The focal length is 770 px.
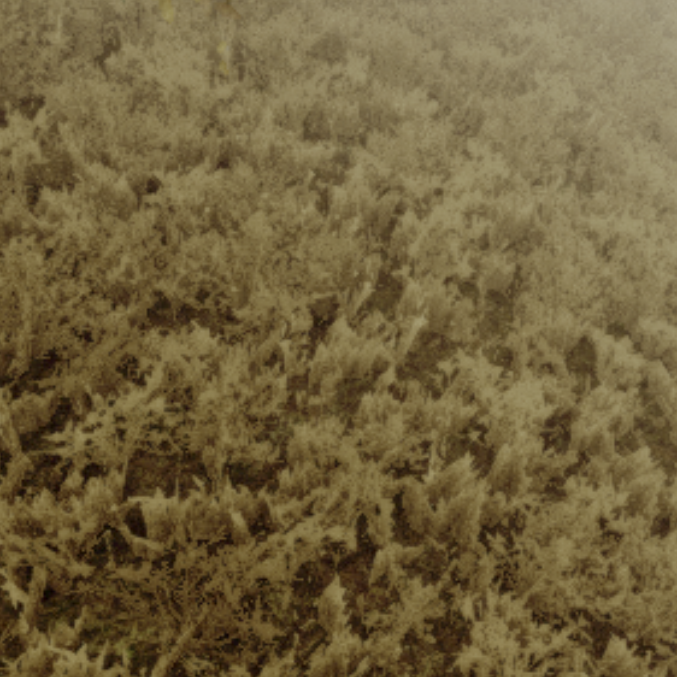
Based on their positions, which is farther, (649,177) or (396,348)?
(649,177)

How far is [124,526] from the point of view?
3827mm

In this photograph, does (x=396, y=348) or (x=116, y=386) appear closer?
(x=116, y=386)

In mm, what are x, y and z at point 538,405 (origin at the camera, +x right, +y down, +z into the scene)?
(1145, 378, 4311)

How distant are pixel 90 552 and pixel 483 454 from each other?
1.96m

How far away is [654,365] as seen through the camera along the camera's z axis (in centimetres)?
471

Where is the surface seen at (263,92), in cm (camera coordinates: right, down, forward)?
(-53, -188, 594)

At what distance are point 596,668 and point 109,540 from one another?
2317 mm

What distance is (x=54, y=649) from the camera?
326 centimetres

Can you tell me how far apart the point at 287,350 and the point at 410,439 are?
850mm

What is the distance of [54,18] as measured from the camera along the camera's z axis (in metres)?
5.86

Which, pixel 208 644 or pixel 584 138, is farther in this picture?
pixel 584 138

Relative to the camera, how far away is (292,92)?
218 inches

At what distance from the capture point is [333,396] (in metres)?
4.55

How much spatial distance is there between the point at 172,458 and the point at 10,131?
239 centimetres

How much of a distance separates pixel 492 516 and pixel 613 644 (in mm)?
833

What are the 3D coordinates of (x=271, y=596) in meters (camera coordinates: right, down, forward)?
(-0.25, 1.13, 3.80)

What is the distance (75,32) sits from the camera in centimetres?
614

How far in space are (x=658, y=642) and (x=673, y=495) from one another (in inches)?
28.1

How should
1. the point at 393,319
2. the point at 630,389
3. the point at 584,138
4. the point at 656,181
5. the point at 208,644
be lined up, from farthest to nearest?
the point at 584,138 > the point at 656,181 > the point at 393,319 > the point at 630,389 > the point at 208,644

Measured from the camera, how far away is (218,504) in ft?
12.3

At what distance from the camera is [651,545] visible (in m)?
3.74

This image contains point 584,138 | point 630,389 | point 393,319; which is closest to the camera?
point 630,389
